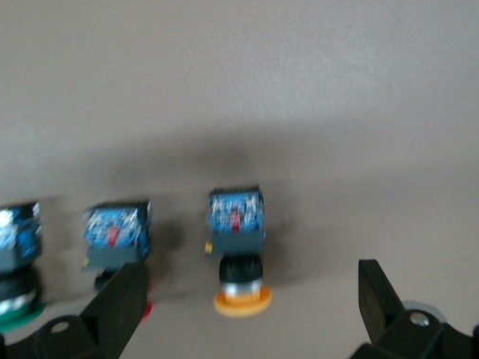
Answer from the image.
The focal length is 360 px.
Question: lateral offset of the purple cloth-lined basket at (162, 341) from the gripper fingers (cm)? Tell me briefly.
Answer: I can't spot any purple cloth-lined basket.

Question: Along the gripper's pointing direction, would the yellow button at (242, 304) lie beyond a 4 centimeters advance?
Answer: Yes.

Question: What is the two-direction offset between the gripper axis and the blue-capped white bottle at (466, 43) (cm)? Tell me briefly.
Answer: The camera can't see the blue-capped white bottle from here.

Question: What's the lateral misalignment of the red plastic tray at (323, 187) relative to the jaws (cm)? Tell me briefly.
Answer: This image doesn't seem to have a red plastic tray in it.

